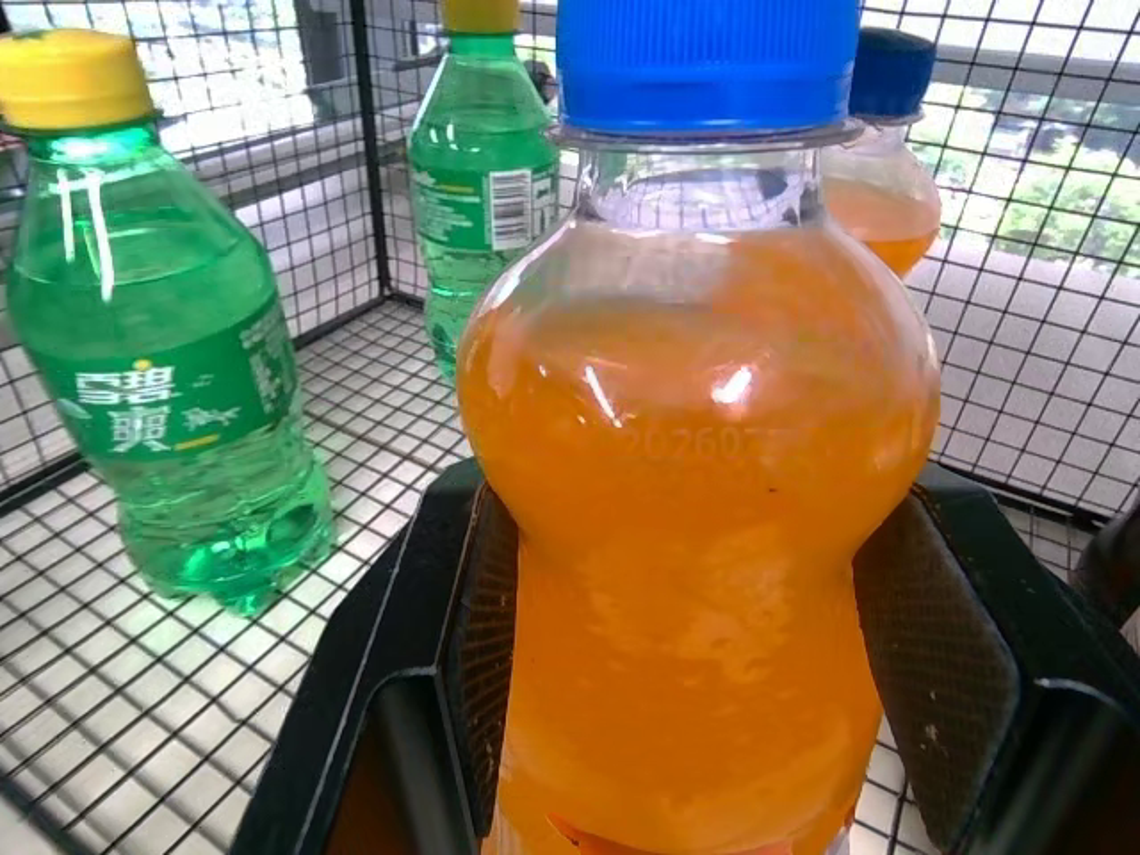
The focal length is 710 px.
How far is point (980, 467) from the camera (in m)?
0.30
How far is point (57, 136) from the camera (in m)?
0.16
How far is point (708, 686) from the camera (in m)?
0.09
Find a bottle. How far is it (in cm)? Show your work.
Position in the image: (693, 537)
Edge pixels: (465, 427), (936, 427)
Size in pixels = 936 - 465 = 471 px
True size ≈ 5.1 cm
Depth = focal length · true size / size in pixels = 710 · 5.1 / 471 = 7.7 cm
